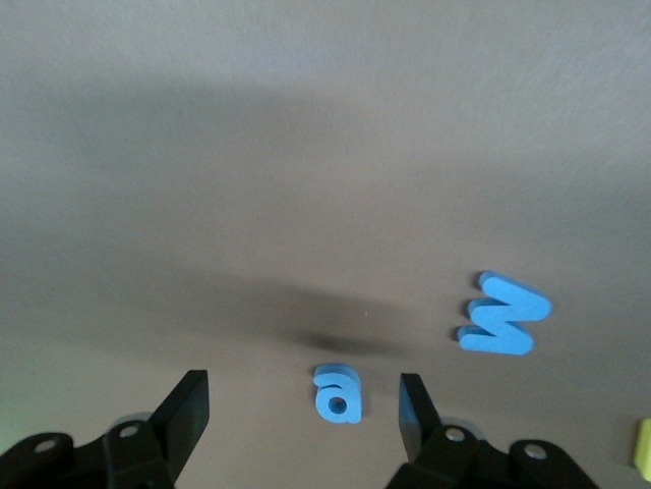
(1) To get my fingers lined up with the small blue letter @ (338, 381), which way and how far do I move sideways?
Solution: right: 1.5 centimetres
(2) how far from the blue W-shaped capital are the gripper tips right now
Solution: 9.9 centimetres
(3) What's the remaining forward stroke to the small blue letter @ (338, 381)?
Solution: 3.5 centimetres
